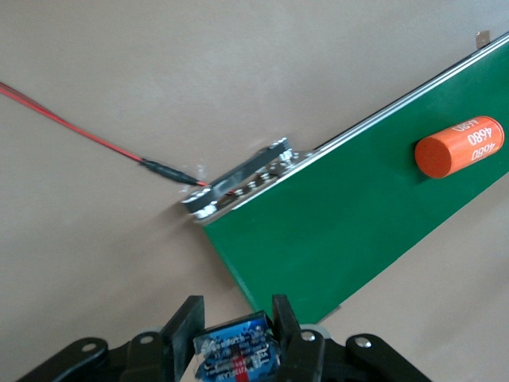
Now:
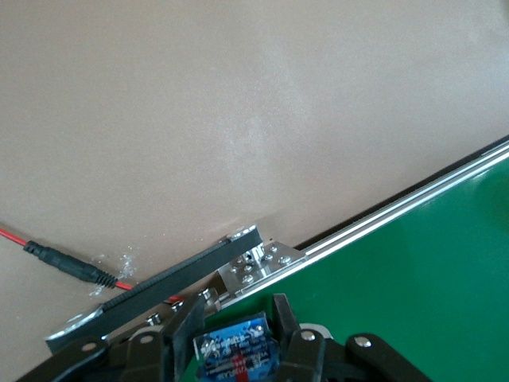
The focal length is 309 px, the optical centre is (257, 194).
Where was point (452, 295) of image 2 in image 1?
[403, 171]
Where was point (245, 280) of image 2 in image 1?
[286, 167]
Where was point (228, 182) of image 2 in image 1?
[260, 112]
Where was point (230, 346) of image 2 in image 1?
moved
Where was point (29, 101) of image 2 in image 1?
[126, 62]
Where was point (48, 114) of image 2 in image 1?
[140, 70]
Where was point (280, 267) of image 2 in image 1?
[305, 158]
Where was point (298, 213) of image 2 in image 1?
[306, 132]
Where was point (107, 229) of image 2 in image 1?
[186, 148]
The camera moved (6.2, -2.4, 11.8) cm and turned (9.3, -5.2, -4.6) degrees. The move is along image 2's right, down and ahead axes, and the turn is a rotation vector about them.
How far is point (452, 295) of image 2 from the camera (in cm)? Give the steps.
In image 1: (403, 171)
Lens distortion: small
Without the rotation = (403, 171) rotated by (-9.3, 5.2, 4.6) degrees = (439, 235)
Shift in y = 235 - 295 = -60 px
Pixels from centre = 235 - 194 = 41 px
Depth = (focal length * move down - pixels from centre * move ahead) / shift = (309 * (-2.4) - 41 * 11.8) / (-60) = (-741.6 - 483.8) / (-60) = -1225.4 / (-60) = 20.4 cm
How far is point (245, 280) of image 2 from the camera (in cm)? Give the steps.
In image 1: (286, 167)
Lens distortion: small
Without the rotation = (286, 167) rotated by (-9.3, 5.2, 4.6) degrees = (315, 221)
Shift in x = 315 - 245 = 70 px
Pixels from centre = 315 - 257 = 58 px
Depth = (focal length * move right - pixels from centre * move ahead) / shift = (309 * 6.2 - 58 * 11.8) / 70 = (1915.8 - 684.4) / 70 = 1231.4 / 70 = 17.6 cm
